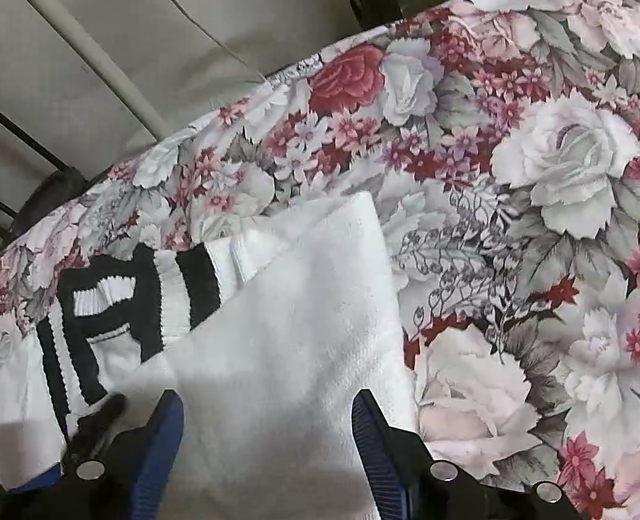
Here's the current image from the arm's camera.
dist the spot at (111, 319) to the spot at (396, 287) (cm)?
20.3 centimeters
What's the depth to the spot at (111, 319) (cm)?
24.7 centimeters
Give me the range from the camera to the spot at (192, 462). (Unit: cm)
17.6 centimeters
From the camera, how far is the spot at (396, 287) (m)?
0.193 meters
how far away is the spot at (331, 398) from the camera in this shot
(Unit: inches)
6.5 inches
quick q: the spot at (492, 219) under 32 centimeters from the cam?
yes
